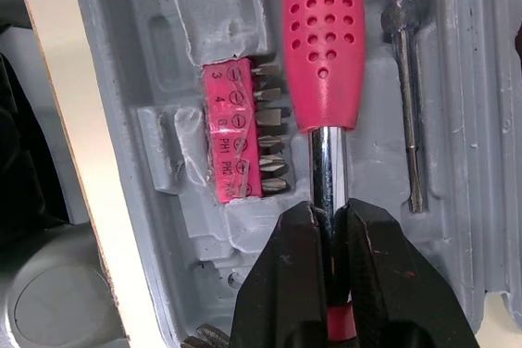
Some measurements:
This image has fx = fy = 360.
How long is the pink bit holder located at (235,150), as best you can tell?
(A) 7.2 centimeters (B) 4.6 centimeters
(B) 4.6 centimeters
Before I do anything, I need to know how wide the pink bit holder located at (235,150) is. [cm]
1.7 centimeters
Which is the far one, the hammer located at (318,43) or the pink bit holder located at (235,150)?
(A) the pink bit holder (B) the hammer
(A) the pink bit holder
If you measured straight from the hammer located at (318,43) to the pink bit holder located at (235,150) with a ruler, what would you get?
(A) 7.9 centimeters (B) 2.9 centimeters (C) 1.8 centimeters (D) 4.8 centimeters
(D) 4.8 centimeters
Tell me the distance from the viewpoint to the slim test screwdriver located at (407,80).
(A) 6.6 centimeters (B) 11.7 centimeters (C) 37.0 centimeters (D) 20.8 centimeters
(B) 11.7 centimeters
